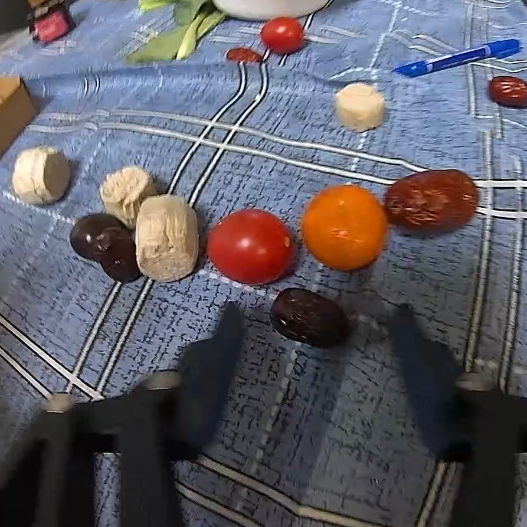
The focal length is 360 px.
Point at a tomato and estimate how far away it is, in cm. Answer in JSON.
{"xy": [251, 246], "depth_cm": 12.9}
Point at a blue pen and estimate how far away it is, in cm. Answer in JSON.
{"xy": [457, 57], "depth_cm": 23.1}
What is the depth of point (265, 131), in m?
0.199
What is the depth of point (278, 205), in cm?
16.7
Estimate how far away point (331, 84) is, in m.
0.213
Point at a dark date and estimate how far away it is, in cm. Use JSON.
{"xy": [310, 318], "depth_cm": 12.0}
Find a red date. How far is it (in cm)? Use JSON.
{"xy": [431, 200], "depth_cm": 13.3}
